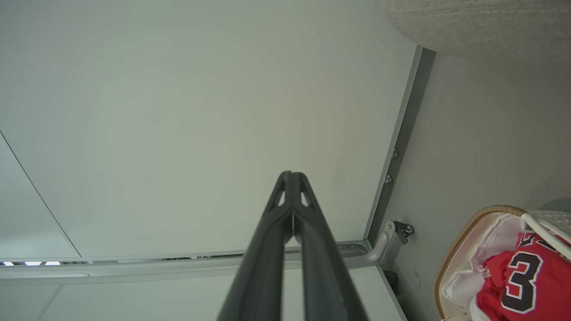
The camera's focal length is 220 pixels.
**Roughly how much farther back than the spot at pixel 526,240 is the basket at 464,232? No need to be exact.**
8 cm more distance.

**Estimate the distance between the camera and the grey seat at 482,22. No need to be exact.**
17 cm or so.

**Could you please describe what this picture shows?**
A dark grey gripper points into a scene with large pale panels, a metal-framed edge with a caster wheel, a rounded grey fabric-like object, and a lined basket holding a red garment with a number on it.

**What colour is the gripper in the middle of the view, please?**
The gripper is dark grey.

**The pale wall panel at 200,112 is how far from the camera? No need to be exact.**
Somewhere near 62 cm.

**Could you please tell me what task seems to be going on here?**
Possibly handling laundry or clothes

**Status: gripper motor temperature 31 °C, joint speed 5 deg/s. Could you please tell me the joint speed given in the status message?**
The joint speed is 5 deg/s.

